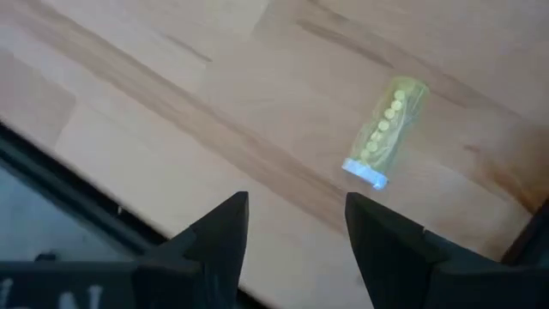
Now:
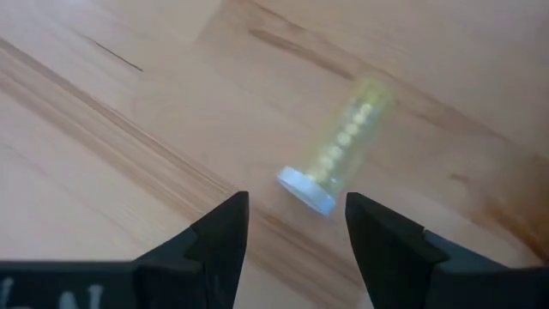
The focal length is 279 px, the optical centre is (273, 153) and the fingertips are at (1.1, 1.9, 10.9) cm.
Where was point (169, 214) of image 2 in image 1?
[243, 176]
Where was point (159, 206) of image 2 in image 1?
[236, 170]
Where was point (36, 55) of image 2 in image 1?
[126, 49]
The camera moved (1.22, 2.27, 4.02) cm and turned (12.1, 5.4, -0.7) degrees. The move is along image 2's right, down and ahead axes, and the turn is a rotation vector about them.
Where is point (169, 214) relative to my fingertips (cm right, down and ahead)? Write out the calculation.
In image 1: (243, 176)
Lens distortion: small
Without the rotation = (243, 176) rotated by (-12.1, -5.4, 0.7) degrees = (213, 238)
Disparity in x = 213 - 169 = 44 px
Pixels from centre = 213 - 273 = -60 px
Depth = (focal length * move right - pixels from centre * move ahead) / disparity = (279 * 1.22 - (-60) * 4.02) / 44 = (340.38 - (-241.2)) / 44 = 581.58 / 44 = 13.2 cm
Right of the camera = (x - centre x) * depth / focal length = (169 - 273) * 13.2 / 279 = -4.9 cm
Down from the camera = (y - centre y) * depth / focal length = (214 - 153) * 13.2 / 279 = 2.9 cm
From the fingertips = (right, down, depth) - fingertips = (-4.9, 2.9, 13.2) - (1.1, 1.9, 10.9) = (-6.0, 1.0, 2.3) cm
Between the fingers? no
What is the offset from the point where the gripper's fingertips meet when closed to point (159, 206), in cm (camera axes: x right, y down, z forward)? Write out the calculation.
In image 1: (236, 170)
Lens distortion: small
Without the rotation = (236, 170) rotated by (-12.1, -5.4, 0.7) degrees = (206, 231)
Disparity in x = 206 - 159 = 47 px
Pixels from centre = 206 - 273 = -67 px
Depth = (focal length * move right - pixels from centre * move ahead) / disparity = (279 * 1.22 - (-67) * 4.02) / 47 = (340.38 - (-269.34)) / 47 = 609.72 / 47 = 13.0 cm
Right of the camera = (x - centre x) * depth / focal length = (159 - 273) * 13.0 / 279 = -5.3 cm
Down from the camera = (y - centre y) * depth / focal length = (206 - 153) * 13.0 / 279 = 2.5 cm
From the fingertips = (right, down, depth) - fingertips = (-5.3, 2.5, 13.0) - (1.1, 1.9, 10.9) = (-6.4, 0.6, 2.1) cm
Between the fingers? no
